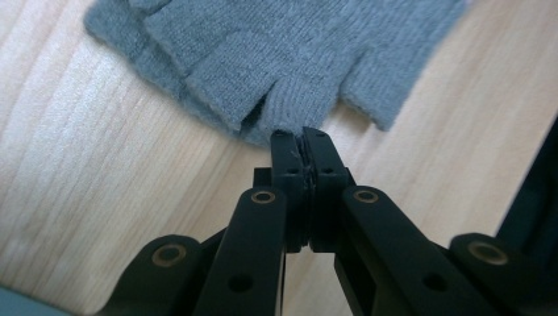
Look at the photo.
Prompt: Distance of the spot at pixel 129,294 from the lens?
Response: 0.049m.

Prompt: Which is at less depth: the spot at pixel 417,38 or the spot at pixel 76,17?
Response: Closer: the spot at pixel 76,17

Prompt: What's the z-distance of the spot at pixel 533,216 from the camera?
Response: 0.159m or so.

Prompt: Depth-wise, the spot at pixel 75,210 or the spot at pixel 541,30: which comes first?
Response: Going with the spot at pixel 75,210.

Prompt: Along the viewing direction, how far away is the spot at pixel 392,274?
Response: I'd say 0.051m.

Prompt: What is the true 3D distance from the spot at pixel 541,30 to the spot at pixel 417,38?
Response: ~0.078m

